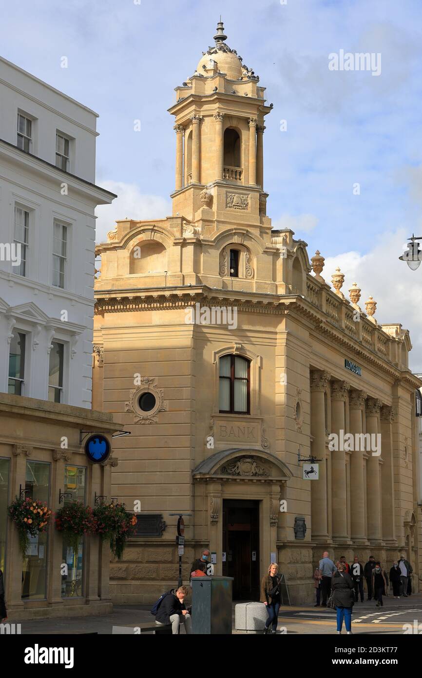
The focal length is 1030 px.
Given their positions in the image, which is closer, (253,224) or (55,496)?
(55,496)

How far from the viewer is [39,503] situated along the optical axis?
98.5 feet

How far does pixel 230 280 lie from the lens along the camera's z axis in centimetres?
4569

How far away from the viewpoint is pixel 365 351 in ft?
196

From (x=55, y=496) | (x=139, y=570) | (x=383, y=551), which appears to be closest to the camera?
(x=55, y=496)

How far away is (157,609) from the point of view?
2148cm

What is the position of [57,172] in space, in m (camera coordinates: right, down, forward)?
(-4.98, -5.40, 33.50)

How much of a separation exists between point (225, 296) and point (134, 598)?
1328 centimetres

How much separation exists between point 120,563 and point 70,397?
1166 cm

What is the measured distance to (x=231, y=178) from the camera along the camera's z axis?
48219 millimetres

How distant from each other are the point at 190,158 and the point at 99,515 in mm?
21596

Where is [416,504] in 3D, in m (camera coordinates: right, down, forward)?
(14.50, 11.61, 72.75)

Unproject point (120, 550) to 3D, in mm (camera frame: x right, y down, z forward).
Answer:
(-2939, 6884, 33594)

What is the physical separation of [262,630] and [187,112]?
1168 inches

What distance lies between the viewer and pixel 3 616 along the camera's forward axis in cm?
2203

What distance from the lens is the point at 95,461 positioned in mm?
32781

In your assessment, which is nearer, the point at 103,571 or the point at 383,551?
the point at 103,571

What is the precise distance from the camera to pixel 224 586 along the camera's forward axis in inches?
894

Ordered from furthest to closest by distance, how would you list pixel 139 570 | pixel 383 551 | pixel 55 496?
1. pixel 383 551
2. pixel 139 570
3. pixel 55 496

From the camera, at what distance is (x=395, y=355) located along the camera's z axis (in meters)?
69.1

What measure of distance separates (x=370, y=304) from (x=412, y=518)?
15.1 m

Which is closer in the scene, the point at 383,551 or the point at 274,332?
the point at 274,332

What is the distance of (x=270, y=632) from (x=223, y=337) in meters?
20.8
